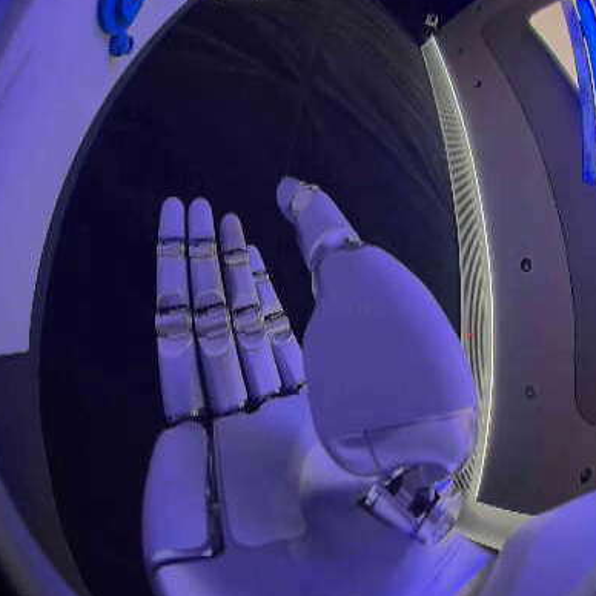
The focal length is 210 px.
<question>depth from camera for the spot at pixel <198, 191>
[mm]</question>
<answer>Approximately 551 mm.</answer>
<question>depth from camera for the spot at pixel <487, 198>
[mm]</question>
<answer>Approximately 1098 mm.</answer>
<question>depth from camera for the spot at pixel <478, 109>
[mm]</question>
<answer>Approximately 1032 mm.</answer>
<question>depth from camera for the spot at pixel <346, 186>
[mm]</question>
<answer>Approximately 784 mm.</answer>
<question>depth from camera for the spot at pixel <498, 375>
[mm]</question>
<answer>Approximately 1022 mm.</answer>
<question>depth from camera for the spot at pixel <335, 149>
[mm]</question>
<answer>Approximately 768 mm.</answer>
